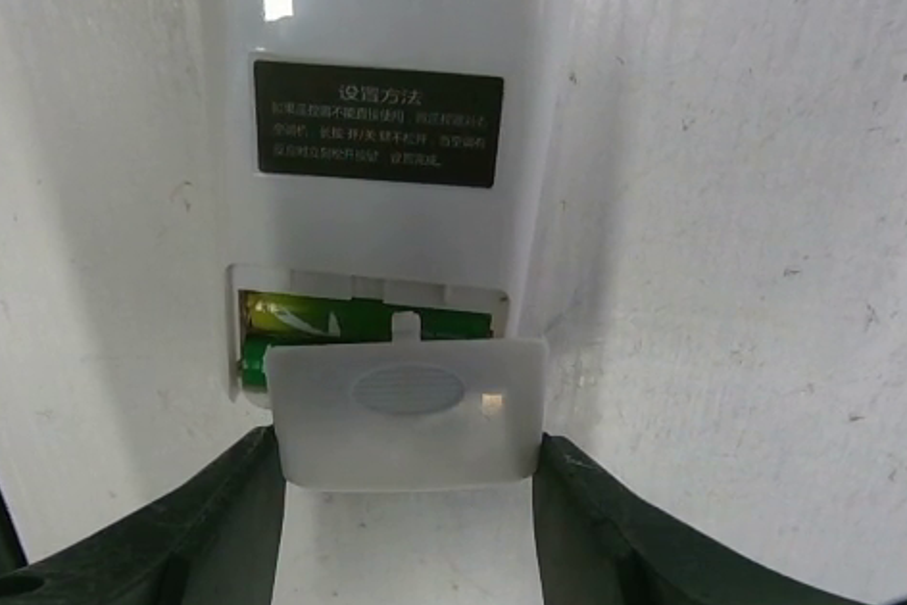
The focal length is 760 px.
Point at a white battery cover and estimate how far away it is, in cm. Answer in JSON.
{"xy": [410, 402], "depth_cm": 13.3}
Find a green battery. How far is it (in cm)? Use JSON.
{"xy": [296, 317], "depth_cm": 13.3}
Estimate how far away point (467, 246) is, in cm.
12.3
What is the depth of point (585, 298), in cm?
14.7
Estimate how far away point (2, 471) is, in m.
0.18
